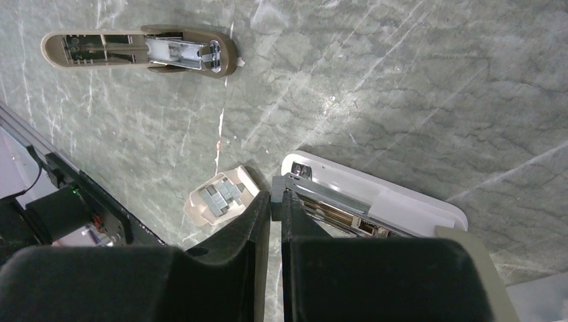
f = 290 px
point [45, 227] depth beyond point [118, 72]: 111 mm
point [119, 194] depth: 375 mm
distance between point [164, 188] and point [356, 216]: 225 mm
